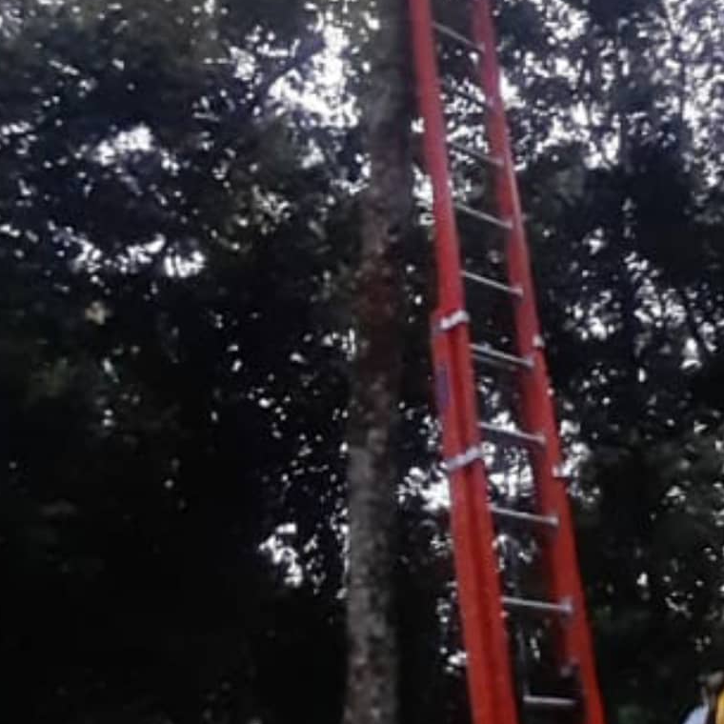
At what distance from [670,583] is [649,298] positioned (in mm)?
1980

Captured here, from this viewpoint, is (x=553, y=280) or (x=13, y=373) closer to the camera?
(x=13, y=373)

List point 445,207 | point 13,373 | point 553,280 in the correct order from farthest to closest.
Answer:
point 553,280, point 13,373, point 445,207

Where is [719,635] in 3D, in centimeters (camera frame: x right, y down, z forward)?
(202, 155, 668)

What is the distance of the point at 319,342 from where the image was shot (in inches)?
308

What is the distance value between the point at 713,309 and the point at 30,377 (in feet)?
14.0

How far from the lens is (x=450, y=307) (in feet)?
12.8

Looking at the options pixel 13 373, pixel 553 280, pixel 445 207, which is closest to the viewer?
pixel 445 207

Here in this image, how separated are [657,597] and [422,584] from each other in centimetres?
145

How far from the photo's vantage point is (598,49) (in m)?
7.98

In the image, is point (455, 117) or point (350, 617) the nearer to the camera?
point (350, 617)

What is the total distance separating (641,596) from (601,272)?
211cm

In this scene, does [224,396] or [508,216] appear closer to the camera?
[508,216]

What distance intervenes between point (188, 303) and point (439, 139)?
352cm

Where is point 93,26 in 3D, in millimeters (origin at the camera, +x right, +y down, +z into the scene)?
(-1553, -1956, 7402)

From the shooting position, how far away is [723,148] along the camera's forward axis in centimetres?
789

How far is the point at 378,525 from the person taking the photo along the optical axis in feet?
15.0

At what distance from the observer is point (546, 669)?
12.9ft

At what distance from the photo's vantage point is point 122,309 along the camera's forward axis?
24.5 ft

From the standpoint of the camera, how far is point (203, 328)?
7.69 m

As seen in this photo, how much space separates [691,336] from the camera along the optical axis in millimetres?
7882

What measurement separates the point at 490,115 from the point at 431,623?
11.9 feet

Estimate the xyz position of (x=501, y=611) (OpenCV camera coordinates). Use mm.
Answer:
(390, 699, 3364)
